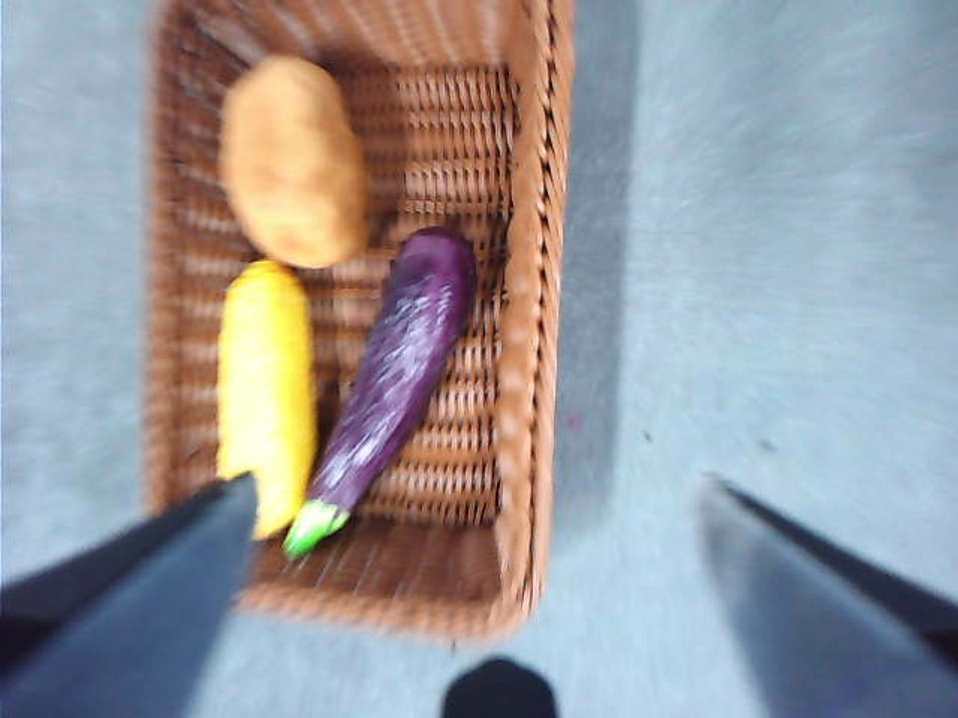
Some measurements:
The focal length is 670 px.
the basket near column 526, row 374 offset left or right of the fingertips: right by 15mm
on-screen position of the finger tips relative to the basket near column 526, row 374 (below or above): below
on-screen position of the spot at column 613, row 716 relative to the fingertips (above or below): below
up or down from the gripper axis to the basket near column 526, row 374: down
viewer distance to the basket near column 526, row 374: 272mm
